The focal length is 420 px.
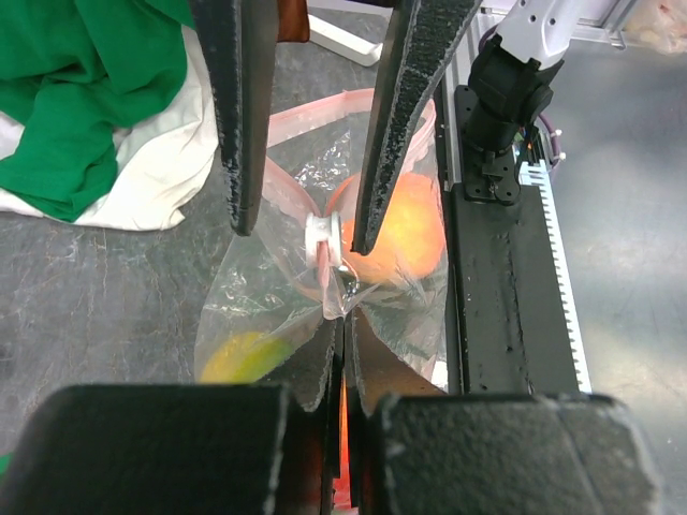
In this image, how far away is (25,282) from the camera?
424 millimetres

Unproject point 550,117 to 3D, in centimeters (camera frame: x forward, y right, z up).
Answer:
(60.2, 28.9, 20.5)

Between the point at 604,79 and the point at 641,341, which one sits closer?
the point at 641,341

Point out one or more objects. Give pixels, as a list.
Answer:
- yellow-green fruit (247, 354)

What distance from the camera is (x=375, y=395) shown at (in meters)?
0.07

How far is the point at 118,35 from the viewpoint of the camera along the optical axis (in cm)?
37.5

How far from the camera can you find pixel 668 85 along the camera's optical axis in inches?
25.84

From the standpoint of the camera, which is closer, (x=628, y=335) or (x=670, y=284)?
(x=628, y=335)

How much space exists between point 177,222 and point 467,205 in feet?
1.12

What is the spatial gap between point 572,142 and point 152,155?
1.798 ft

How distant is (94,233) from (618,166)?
0.66 m

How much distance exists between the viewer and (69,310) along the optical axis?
41.5 centimetres

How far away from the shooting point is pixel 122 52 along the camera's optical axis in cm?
39.2

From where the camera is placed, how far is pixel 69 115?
1.456ft

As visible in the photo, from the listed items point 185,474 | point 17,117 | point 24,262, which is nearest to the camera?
point 185,474

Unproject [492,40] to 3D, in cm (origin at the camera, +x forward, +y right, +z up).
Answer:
(43.7, 14.9, 23.0)

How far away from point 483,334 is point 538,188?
220 mm

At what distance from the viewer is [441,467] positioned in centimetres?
3.0
